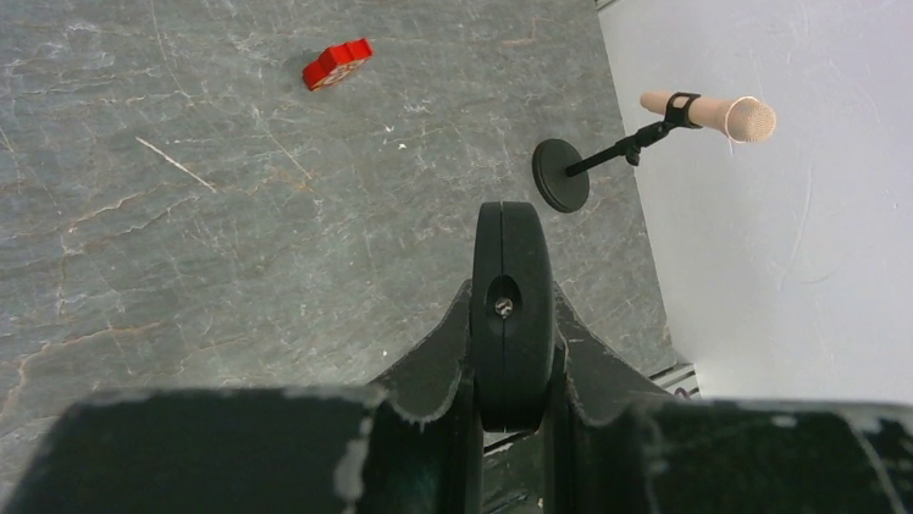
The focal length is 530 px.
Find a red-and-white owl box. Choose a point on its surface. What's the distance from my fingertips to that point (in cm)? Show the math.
Where the fingertips would meet: at (514, 290), depth ≈ 14.9 cm
Red-and-white owl box: at (339, 61), depth ≈ 49.7 cm
Ahead = object depth - fingertip depth = 49.7 - 14.9 = 34.8 cm
Right of the fingertips ≈ -17.1 cm
Down from the fingertips ≈ -17.1 cm
Distance = √(ahead² + right² + down²) = √(34.8² + (-17.1)² + (-17.1)²) = 42.4 cm
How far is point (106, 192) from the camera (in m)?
0.399
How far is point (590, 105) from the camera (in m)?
0.919
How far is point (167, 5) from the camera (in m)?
0.463
